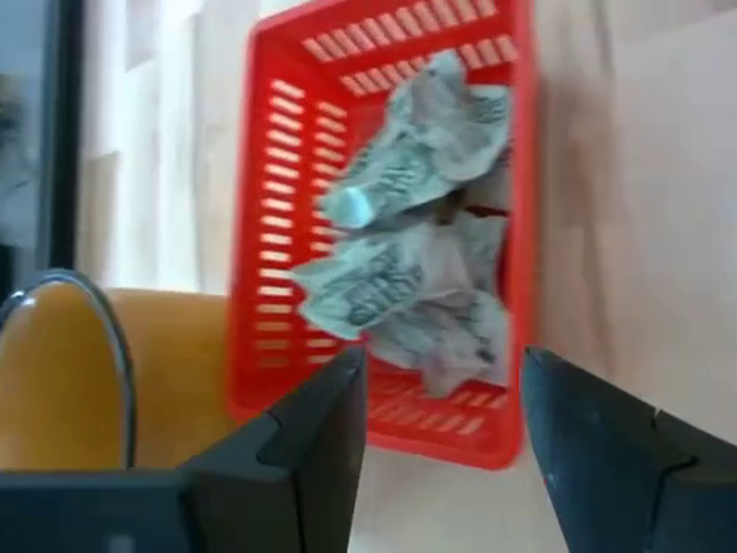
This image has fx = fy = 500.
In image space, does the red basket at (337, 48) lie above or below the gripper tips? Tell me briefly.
The red basket at (337, 48) appears above the gripper tips in the image.
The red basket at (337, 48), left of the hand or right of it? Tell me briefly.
I'm going with left.
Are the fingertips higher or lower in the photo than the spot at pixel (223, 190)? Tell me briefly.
The fingertips are lower in the photo.
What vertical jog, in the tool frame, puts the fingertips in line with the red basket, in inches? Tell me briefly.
Just 2.9 inches up.
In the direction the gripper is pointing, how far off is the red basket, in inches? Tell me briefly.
The red basket: 4.6 inches.
